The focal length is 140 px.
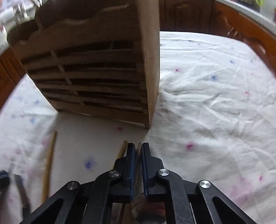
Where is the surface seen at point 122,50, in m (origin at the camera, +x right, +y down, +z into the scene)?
(-0.008, -0.034, 0.069)

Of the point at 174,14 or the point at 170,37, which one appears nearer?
the point at 170,37

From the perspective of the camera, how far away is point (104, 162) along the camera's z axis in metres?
0.11

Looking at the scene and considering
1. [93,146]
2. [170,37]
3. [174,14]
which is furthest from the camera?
[174,14]

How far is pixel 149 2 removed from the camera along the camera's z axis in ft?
0.20

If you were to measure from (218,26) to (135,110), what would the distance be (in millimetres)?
852

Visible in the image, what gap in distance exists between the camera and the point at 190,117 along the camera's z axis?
0.432 ft

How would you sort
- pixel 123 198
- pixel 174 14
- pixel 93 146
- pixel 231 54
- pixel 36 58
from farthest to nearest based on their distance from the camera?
1. pixel 174 14
2. pixel 231 54
3. pixel 93 146
4. pixel 36 58
5. pixel 123 198

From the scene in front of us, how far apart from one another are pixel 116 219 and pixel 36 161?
111mm

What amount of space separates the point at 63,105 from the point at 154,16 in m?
0.13

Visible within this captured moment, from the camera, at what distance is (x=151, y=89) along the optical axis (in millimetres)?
106

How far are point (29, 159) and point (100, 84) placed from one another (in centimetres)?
13.3

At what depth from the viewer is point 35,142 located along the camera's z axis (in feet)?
0.43

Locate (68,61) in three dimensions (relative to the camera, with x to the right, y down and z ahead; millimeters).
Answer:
(-50, -37, 83)

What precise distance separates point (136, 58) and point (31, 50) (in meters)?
0.09

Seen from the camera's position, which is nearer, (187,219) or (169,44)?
(187,219)

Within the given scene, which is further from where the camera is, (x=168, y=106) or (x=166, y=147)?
(x=168, y=106)

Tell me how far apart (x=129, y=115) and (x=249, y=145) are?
5.10 inches

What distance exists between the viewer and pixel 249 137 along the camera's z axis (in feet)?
0.35

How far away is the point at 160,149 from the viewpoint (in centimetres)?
11.7

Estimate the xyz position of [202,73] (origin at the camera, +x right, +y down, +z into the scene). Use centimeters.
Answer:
(9.1, -5.4, 17.0)

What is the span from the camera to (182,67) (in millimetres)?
182

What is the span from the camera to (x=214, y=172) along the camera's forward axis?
96mm
